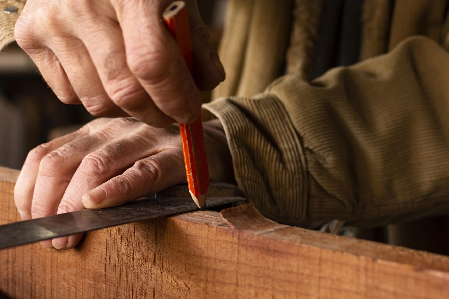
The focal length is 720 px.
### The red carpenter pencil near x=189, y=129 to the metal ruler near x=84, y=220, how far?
0.085 metres

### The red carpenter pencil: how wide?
0.014 metres

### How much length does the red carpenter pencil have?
0.131 metres

